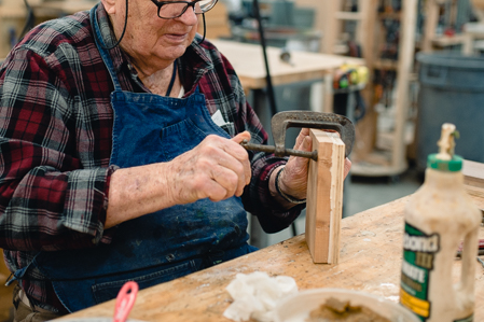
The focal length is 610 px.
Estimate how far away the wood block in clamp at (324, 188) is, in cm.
115.2
